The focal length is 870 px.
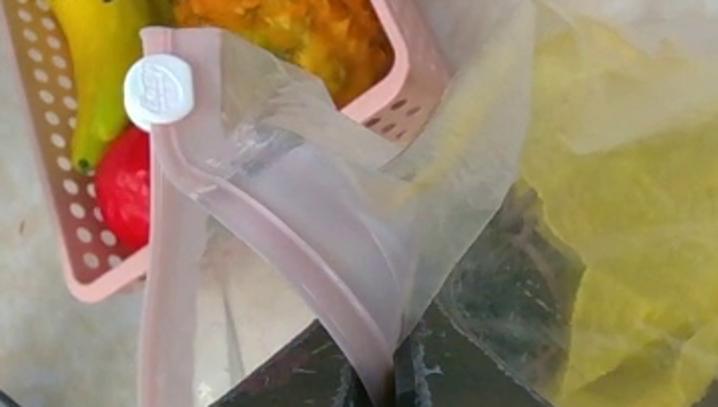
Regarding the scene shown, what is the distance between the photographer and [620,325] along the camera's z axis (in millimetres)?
338

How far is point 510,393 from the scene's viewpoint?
0.088 meters

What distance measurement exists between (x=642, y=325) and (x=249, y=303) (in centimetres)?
22.8

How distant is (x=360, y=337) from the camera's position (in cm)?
10.3

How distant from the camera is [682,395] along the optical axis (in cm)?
32.6

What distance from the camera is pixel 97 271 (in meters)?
0.443

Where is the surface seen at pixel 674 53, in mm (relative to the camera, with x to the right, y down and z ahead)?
(141, -67, 375)

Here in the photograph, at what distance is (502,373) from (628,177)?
274mm

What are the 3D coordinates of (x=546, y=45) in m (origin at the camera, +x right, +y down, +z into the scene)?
(0.088, -0.074, 0.396)

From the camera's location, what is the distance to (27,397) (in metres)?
0.565

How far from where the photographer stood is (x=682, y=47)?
1.234ft

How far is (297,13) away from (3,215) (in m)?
0.320

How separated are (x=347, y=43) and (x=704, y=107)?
15.8cm

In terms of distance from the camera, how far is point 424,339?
0.105 m

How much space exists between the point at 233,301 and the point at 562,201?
0.212 meters

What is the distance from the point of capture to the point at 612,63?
379 millimetres

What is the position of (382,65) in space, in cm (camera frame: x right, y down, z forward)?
(1.1, -6.5, 40.2)
